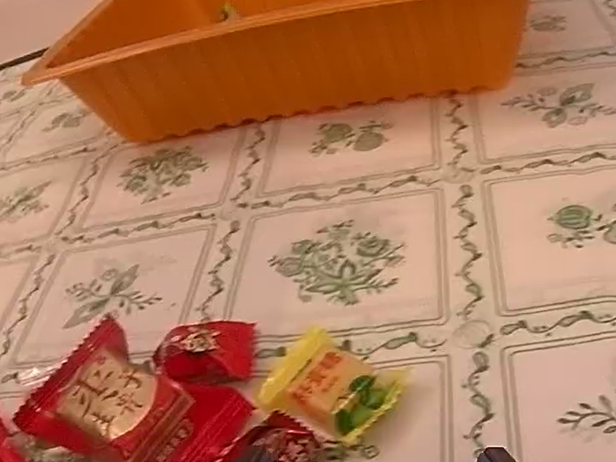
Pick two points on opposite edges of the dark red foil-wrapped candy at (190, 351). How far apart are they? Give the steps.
Actual size ≈ 3.3 cm
Opposite edges: (156, 351), (252, 351)
Size in the image = 252 − 156 = 96 px
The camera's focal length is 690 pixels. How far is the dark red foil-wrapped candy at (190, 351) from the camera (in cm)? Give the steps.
Distance = focal length × actual size / size in the image = 690 × 3.3 / 96 = 23.7 cm
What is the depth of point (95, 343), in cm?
22.2
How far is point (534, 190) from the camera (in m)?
0.267
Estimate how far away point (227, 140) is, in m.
0.349
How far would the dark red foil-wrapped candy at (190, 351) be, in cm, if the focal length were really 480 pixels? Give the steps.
Distance = focal length × actual size / size in the image = 480 × 3.3 / 96 = 16.5 cm
